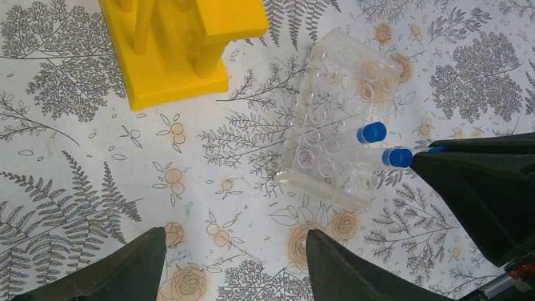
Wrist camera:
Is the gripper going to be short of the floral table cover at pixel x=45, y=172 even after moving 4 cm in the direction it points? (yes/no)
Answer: yes
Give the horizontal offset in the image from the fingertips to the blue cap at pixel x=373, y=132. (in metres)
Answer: right by 0.086 m
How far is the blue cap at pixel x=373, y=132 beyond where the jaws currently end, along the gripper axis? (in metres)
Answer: roughly 0.089 m
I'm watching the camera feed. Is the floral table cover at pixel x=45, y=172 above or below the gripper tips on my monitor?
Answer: above
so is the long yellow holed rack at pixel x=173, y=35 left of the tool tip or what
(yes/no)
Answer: yes
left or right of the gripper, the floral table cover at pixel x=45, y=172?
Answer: left
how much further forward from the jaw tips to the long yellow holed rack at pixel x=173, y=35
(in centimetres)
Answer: roughly 17.2 cm
